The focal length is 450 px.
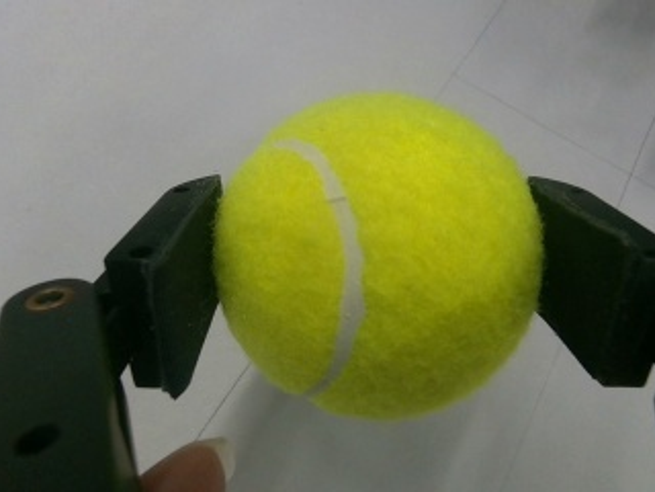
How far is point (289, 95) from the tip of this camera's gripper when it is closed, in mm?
112

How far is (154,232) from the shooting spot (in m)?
0.084

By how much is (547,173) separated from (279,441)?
156 mm

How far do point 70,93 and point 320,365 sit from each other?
0.562 feet

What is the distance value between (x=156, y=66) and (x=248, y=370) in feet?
0.455

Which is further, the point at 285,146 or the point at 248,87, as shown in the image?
the point at 248,87

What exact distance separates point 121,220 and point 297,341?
0.112 metres

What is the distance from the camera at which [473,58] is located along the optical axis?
0.217m

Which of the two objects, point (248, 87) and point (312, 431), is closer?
point (312, 431)

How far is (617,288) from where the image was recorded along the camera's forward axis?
0.250 feet

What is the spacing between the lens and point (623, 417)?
15.3 centimetres

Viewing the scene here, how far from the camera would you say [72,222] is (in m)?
0.166

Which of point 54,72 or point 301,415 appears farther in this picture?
point 54,72

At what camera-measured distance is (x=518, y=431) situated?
148 millimetres

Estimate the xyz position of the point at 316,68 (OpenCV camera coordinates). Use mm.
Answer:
(-5, -82, 205)

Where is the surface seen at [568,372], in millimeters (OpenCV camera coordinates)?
(88, 46, 158)

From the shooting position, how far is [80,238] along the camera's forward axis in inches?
6.44

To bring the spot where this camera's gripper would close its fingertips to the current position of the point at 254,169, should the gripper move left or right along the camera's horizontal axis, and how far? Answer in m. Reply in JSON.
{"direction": "left", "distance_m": 0.024}

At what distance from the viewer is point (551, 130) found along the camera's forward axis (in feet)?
0.664

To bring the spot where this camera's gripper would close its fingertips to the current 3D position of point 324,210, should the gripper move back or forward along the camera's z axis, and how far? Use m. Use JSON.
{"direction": "back", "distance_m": 0.026}

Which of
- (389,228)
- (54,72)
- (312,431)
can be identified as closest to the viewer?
(389,228)

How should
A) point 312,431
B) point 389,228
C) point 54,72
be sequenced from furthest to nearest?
point 54,72
point 312,431
point 389,228

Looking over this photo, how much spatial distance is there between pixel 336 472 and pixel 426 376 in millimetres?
74

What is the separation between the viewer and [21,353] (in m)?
0.062

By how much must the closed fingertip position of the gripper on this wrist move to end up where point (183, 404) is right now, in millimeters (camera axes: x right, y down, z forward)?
(-55, 56, 37)

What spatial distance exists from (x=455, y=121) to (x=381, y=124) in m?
0.016

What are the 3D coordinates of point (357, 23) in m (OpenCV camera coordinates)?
(0.015, -0.110, 0.219)
